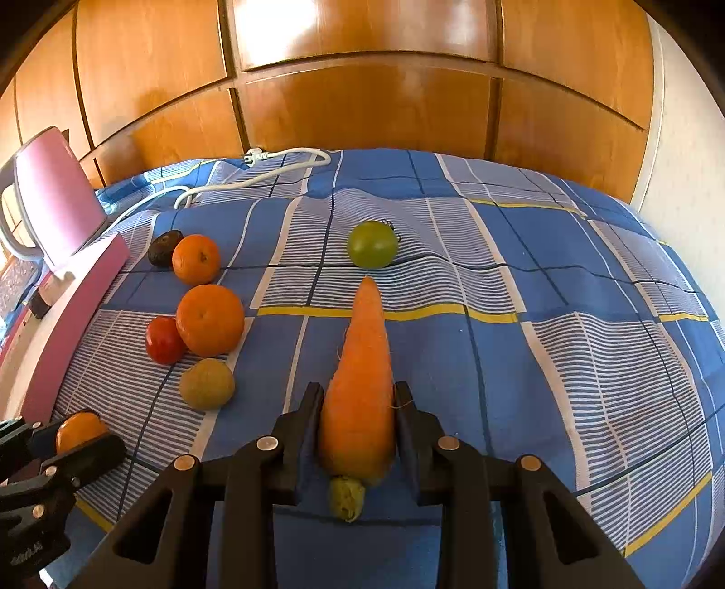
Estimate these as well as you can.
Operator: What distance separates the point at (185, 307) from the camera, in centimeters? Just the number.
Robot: 13.2
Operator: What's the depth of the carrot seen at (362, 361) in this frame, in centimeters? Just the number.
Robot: 11.2
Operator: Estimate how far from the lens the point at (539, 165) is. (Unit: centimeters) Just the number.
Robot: 34.5
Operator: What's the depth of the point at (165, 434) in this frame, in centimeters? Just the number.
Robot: 10.9
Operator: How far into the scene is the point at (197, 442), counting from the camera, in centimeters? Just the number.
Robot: 10.8
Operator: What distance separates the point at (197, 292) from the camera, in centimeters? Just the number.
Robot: 13.6
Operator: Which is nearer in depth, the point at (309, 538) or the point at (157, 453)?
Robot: point at (309, 538)
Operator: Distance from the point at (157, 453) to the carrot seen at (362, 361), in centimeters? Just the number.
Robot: 11.5
